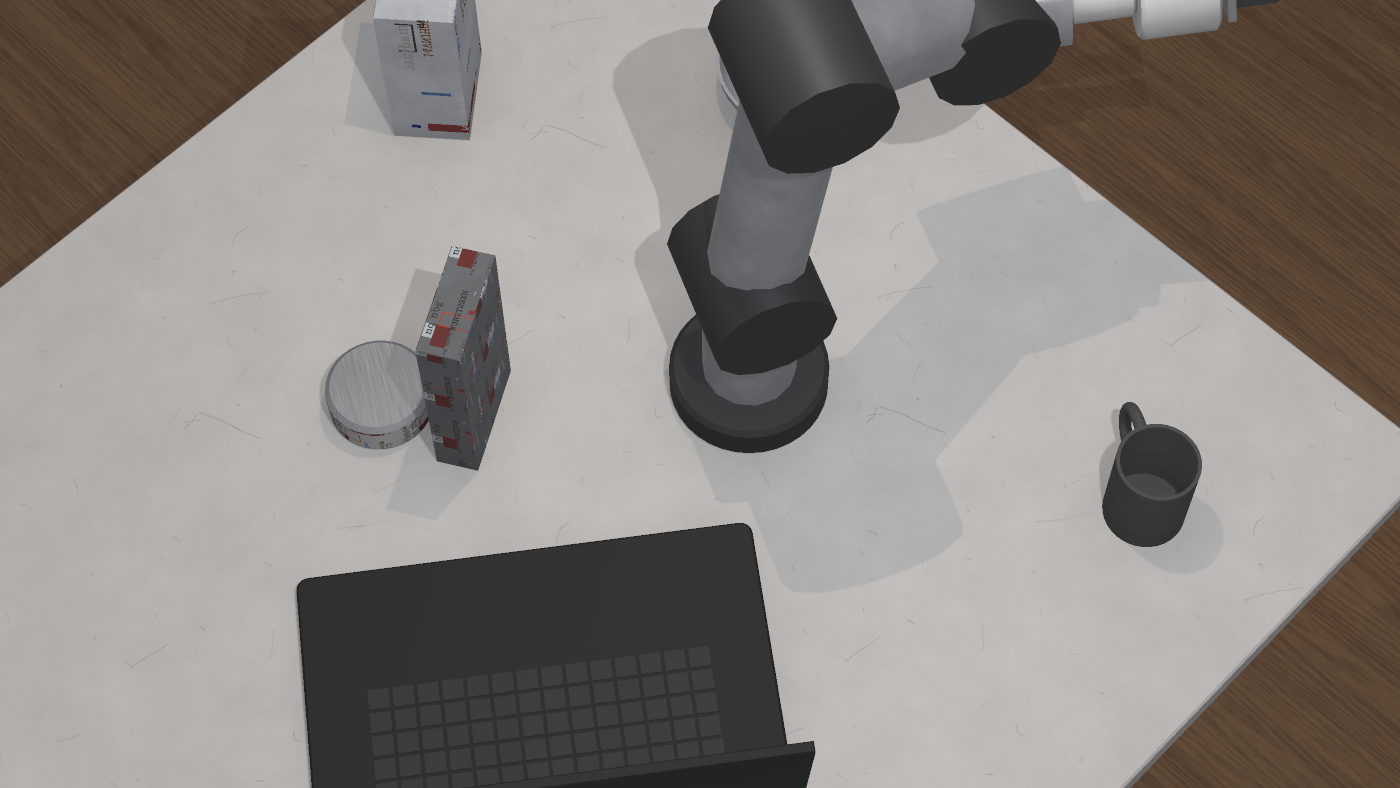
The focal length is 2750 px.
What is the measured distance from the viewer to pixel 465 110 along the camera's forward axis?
2.31 meters

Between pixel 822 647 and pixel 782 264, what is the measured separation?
318mm

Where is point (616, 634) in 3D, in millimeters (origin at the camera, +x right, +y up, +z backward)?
(-64, -186, -2122)

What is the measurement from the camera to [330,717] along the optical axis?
2.09 m

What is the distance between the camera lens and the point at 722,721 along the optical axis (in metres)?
2.09

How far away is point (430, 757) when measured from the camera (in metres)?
2.07

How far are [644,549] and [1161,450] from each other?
0.41m

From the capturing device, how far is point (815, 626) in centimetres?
213.7

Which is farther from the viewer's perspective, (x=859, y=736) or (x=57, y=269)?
(x=57, y=269)

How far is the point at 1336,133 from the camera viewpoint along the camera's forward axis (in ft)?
11.31

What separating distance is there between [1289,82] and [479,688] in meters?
1.77

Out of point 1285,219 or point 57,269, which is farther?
point 1285,219

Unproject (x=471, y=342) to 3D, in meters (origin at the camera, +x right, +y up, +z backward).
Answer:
(-0.172, 0.039, -2.065)

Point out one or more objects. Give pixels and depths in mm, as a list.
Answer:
- box (429, 65): 2253 mm
- can (376, 395): 2194 mm

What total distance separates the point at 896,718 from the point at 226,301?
2.151ft

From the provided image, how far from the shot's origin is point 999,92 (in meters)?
2.01

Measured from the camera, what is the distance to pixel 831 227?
2.31 meters

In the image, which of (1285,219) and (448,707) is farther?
(1285,219)
